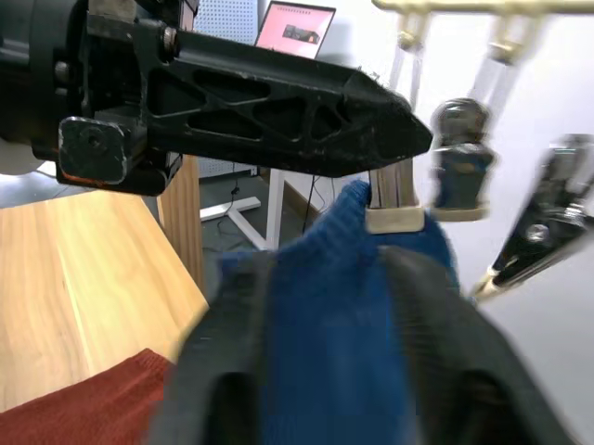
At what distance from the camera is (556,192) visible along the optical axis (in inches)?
7.43

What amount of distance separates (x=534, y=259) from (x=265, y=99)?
18.6 cm

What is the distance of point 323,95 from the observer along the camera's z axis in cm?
8.9

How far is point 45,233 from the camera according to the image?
43.2cm

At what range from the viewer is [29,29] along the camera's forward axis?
8.7cm

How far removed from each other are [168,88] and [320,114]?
3.9 cm

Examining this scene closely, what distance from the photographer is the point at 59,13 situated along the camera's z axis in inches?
3.42

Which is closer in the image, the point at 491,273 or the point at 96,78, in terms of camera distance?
the point at 96,78

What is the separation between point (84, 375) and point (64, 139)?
269mm

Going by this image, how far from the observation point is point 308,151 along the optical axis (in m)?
0.098

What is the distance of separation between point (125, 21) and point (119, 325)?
1.001ft

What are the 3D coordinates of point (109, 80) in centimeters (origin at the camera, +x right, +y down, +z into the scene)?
(-4.9, -3.6, 9.3)

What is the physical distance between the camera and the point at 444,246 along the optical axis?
132mm

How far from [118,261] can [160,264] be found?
0.047 meters

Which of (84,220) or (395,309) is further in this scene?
(84,220)

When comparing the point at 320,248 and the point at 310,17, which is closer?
the point at 320,248

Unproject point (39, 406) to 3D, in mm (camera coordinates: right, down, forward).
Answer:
(-178, 128, 246)

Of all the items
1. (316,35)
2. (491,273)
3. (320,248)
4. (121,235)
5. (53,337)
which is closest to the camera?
(320,248)

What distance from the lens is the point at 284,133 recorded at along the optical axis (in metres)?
0.094

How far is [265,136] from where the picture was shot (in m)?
0.093

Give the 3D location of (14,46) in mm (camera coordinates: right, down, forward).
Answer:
(-70, -43, 87)

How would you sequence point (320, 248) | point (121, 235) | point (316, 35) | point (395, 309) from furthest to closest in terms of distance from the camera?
point (316, 35) → point (121, 235) → point (320, 248) → point (395, 309)

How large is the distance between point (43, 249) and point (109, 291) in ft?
0.382
